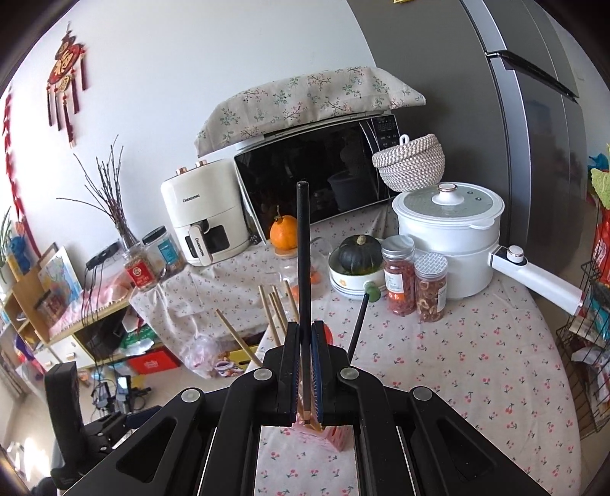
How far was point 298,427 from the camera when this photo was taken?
215mm

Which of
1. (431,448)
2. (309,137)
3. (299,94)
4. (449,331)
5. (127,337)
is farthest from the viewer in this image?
(127,337)

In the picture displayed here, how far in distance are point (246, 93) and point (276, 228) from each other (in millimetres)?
339

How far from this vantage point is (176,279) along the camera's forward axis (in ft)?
2.157

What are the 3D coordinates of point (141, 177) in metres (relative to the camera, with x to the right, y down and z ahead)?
(-0.658, -0.361, 0.714)

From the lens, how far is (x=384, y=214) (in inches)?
26.73

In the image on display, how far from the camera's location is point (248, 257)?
67.5 centimetres

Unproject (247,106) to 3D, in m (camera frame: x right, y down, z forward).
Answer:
(-0.136, -0.371, 0.431)

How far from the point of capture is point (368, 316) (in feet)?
1.484

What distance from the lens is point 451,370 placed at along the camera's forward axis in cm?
29.3

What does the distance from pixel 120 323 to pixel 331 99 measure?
45.99 inches

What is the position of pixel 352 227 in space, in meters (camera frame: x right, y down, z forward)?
(0.134, -0.121, 0.683)

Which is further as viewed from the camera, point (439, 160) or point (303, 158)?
point (303, 158)

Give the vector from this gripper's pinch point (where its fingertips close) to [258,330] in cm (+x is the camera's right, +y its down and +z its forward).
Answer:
(-16.2, 16.8, 61.9)

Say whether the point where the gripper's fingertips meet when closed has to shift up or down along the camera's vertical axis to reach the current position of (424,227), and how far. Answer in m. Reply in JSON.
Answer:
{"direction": "up", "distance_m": 0.105}

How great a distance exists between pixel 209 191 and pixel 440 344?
0.650m

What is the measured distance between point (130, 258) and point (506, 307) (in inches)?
39.59

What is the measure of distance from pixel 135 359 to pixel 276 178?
1024mm

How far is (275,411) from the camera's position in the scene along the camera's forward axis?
0.062m

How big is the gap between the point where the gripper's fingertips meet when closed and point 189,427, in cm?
8.8

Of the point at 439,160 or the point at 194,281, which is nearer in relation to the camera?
the point at 439,160

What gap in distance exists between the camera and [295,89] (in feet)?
1.407

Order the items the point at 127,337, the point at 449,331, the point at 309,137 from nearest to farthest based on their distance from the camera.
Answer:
1. the point at 449,331
2. the point at 309,137
3. the point at 127,337

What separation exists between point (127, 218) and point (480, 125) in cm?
127.4

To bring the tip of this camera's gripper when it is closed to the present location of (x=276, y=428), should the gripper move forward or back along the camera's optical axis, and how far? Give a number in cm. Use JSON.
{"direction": "forward", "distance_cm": 17.5}

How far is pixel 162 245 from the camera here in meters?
0.632

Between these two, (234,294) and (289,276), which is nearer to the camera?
(289,276)
